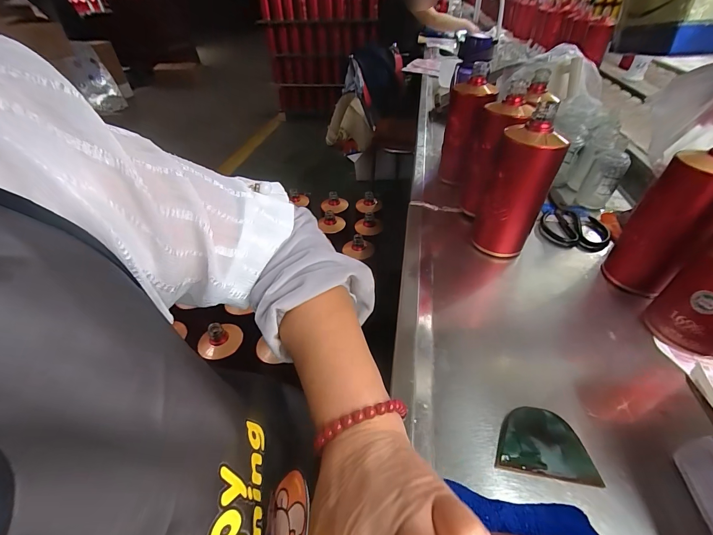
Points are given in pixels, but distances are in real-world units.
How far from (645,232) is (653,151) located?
0.367 ft

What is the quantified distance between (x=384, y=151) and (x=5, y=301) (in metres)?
1.579

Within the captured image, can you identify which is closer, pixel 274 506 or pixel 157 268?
pixel 157 268

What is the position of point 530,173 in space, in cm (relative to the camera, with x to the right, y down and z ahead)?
(23.2, -12.5, 43.4)

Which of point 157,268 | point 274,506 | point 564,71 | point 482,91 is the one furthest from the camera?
point 564,71

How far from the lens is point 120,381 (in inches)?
5.89

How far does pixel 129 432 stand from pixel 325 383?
11.7cm

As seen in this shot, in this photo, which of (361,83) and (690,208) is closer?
(690,208)

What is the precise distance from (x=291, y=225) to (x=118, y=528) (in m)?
0.219

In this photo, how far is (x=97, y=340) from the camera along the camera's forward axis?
0.148 meters

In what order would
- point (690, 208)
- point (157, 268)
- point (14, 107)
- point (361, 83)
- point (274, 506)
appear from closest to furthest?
1. point (14, 107)
2. point (157, 268)
3. point (274, 506)
4. point (690, 208)
5. point (361, 83)

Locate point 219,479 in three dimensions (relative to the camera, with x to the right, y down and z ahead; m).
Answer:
(-0.069, 0.107, 0.165)

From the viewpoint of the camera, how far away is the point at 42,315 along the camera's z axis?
0.136 meters

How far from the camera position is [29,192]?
0.147 meters

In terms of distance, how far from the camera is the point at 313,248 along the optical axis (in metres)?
0.285

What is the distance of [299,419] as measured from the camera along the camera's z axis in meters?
0.436

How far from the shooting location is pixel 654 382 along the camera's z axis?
0.430 metres

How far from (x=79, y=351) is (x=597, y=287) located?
0.618 meters

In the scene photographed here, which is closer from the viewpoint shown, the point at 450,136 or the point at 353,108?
the point at 450,136

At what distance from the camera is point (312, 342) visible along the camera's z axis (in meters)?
0.251

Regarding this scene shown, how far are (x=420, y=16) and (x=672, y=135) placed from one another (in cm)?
240.5

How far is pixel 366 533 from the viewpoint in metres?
0.147

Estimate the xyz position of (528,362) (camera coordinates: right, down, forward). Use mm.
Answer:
(369, 203, 700)
